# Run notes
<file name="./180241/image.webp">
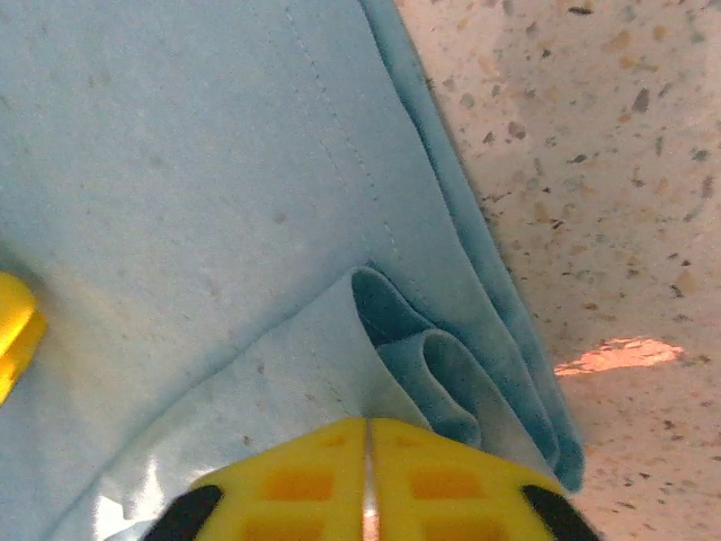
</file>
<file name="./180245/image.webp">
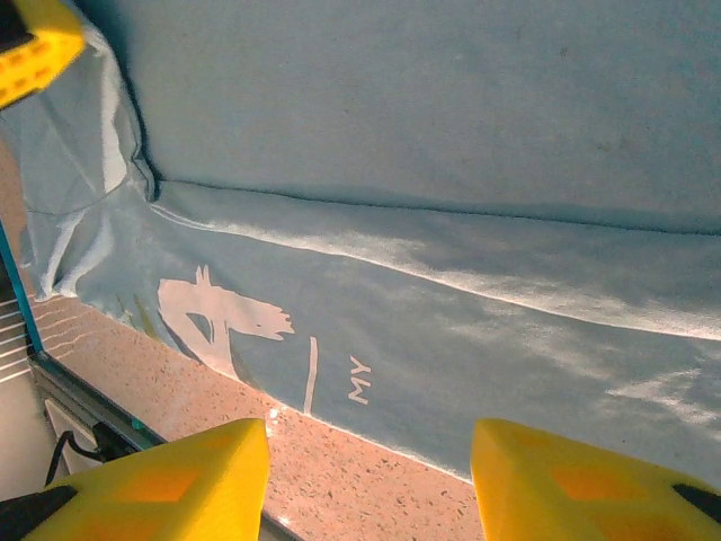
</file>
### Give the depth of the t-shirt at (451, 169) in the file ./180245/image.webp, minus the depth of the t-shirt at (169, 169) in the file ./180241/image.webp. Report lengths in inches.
2.0 in

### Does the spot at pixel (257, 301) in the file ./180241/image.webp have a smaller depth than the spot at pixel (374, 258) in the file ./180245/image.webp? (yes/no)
Yes

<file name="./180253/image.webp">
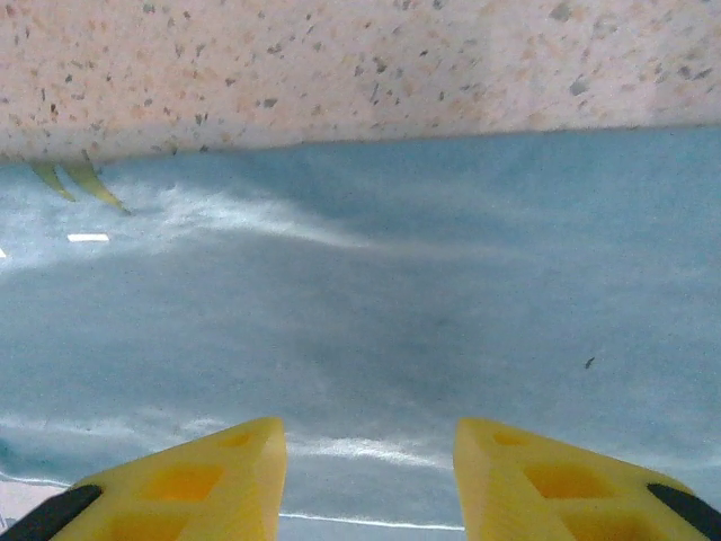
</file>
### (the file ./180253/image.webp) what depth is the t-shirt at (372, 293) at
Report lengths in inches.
5.3 in

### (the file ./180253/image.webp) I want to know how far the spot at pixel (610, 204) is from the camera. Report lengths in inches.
4.5 in

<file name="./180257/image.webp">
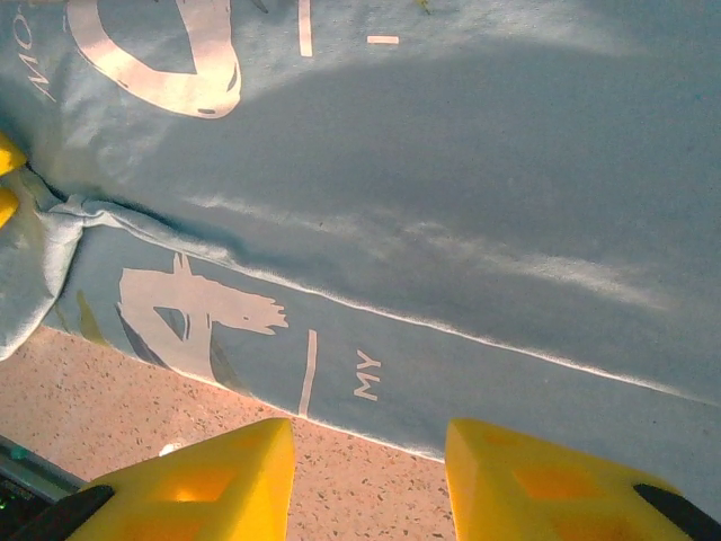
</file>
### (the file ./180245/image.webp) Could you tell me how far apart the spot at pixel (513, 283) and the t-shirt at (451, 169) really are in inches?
1.9 in

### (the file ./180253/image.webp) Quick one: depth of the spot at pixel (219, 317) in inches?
5.7 in

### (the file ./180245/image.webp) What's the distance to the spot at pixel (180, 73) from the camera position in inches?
9.4 in

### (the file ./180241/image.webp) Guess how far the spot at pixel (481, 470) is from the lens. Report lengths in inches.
2.6 in

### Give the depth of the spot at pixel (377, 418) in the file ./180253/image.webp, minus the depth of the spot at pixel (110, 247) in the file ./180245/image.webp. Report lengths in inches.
-7.9 in

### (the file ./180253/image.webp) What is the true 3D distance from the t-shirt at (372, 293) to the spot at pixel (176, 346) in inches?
2.9 in

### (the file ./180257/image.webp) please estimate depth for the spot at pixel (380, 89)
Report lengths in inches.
6.9 in

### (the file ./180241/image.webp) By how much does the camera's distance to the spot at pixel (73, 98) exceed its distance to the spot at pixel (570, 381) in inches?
0.8 in

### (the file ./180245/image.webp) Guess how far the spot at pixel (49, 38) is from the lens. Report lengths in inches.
7.9 in

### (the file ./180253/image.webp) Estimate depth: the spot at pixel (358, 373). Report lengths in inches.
5.8 in

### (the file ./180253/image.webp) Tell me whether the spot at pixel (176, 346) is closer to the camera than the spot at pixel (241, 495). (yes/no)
No

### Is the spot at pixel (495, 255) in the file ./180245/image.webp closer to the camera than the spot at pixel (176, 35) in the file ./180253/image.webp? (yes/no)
No

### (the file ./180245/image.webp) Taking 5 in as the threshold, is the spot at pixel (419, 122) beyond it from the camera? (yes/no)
Yes

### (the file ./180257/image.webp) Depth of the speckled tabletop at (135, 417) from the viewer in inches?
12.2 in

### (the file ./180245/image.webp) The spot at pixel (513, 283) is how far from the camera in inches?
6.4 in

